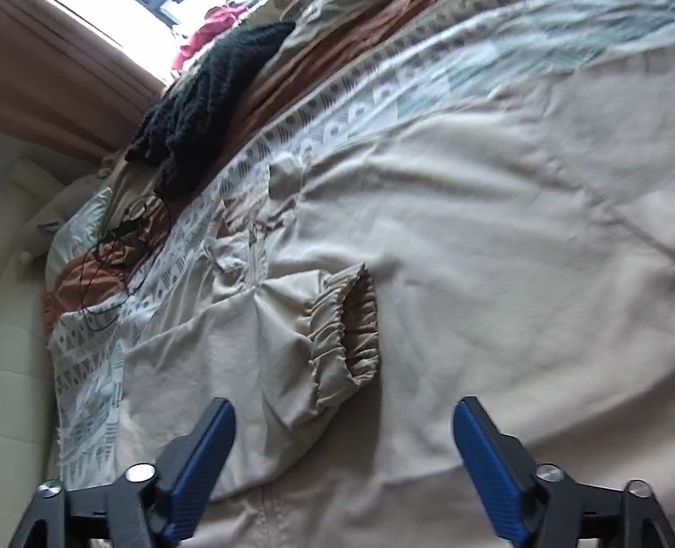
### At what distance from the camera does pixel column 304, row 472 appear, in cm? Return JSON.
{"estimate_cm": 21}

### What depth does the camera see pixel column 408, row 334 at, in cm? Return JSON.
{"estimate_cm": 23}

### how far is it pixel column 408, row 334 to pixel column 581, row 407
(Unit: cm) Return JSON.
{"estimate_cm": 12}

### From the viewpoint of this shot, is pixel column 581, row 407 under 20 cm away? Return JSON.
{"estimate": true}

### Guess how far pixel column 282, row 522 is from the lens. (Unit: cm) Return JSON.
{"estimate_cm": 20}

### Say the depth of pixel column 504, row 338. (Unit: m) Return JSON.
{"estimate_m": 0.18}

